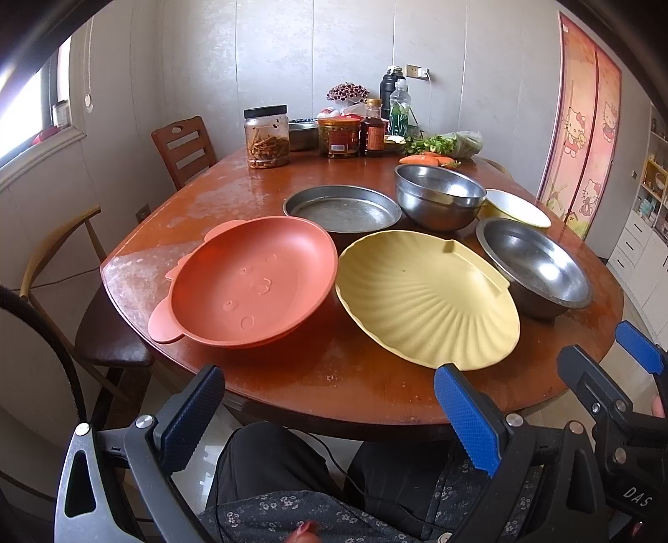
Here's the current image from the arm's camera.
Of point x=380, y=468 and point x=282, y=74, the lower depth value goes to point x=380, y=468.
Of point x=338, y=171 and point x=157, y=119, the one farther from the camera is point x=157, y=119.
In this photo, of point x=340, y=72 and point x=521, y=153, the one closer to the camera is point x=340, y=72.
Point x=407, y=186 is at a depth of twenty-five centimetres.
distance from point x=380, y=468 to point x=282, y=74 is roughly one hundred fifty-two centimetres
